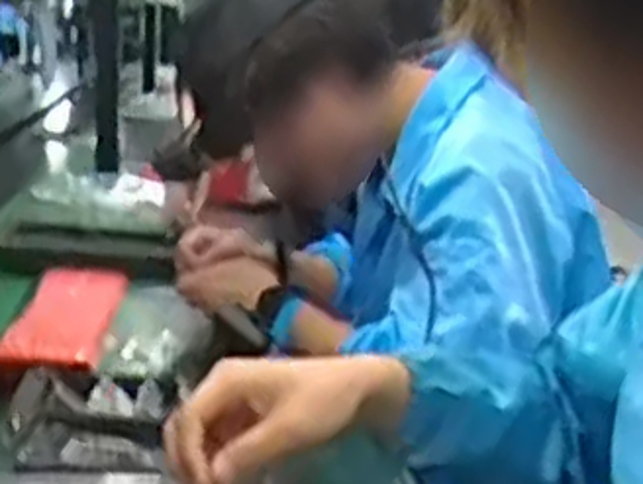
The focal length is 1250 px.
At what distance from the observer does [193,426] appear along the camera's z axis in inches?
31.08

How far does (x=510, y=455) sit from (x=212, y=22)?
533 mm

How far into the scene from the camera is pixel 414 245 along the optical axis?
4.075ft

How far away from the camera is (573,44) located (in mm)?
688

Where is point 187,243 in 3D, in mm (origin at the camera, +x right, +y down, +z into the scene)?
(-160, 2, 1482)

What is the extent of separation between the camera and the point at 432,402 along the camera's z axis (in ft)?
3.08

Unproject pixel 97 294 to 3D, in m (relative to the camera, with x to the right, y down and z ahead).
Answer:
(-0.285, 0.067, 1.581)

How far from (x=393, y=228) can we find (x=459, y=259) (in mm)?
116

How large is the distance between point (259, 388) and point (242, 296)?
0.57 meters

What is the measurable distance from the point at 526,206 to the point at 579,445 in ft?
1.19

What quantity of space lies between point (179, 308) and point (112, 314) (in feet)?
0.28

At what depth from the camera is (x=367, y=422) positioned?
0.89 meters

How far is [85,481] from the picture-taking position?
86.4 centimetres

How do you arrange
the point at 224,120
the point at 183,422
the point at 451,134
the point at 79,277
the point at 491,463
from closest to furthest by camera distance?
1. the point at 183,422
2. the point at 491,463
3. the point at 451,134
4. the point at 224,120
5. the point at 79,277

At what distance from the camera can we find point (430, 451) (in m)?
0.97

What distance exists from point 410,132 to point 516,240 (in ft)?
0.49

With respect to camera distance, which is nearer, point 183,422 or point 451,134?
point 183,422

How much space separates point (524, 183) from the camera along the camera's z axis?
1.24m

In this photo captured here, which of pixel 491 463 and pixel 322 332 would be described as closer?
pixel 491 463

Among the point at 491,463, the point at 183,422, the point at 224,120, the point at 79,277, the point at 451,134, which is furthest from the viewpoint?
the point at 79,277

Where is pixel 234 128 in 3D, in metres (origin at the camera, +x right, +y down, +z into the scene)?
(-0.093, -0.121, 1.329)

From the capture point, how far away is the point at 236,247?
58.10 inches

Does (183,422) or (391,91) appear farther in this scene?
(391,91)
